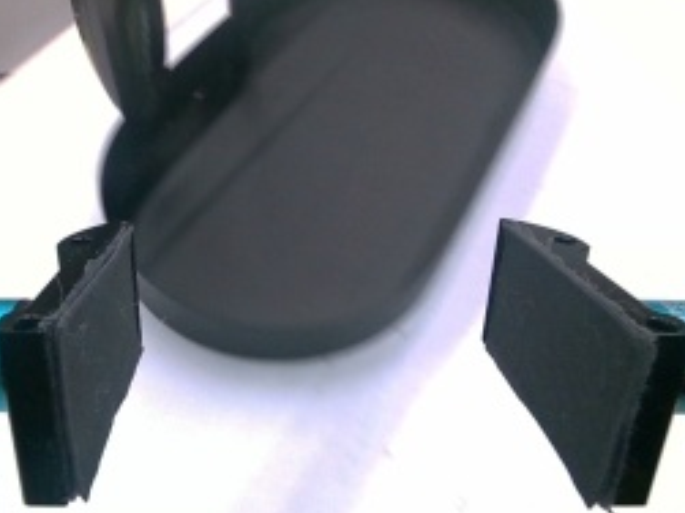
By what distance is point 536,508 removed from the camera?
0.210 meters

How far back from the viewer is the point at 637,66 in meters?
0.362

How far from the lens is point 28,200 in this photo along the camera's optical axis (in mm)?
261

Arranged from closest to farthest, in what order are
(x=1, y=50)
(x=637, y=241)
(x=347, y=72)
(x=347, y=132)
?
(x=637, y=241)
(x=347, y=132)
(x=347, y=72)
(x=1, y=50)

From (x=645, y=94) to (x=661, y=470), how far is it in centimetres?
21.2

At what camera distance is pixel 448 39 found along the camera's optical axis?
14.20 inches

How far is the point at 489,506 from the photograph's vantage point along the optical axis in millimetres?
209

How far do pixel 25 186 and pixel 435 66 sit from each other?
9.02 inches

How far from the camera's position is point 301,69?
33.4 cm

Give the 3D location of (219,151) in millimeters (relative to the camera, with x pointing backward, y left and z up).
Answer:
(-290, 62, 52)

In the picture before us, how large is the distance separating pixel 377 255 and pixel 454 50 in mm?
157

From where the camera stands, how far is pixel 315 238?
0.871ft

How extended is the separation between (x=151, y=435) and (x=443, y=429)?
106mm

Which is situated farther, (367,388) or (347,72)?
(347,72)

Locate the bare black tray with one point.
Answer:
(339, 186)

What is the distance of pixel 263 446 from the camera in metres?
0.210

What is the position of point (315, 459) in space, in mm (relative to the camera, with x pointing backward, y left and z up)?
(-210, 10, -72)

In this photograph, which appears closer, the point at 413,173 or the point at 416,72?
the point at 413,173
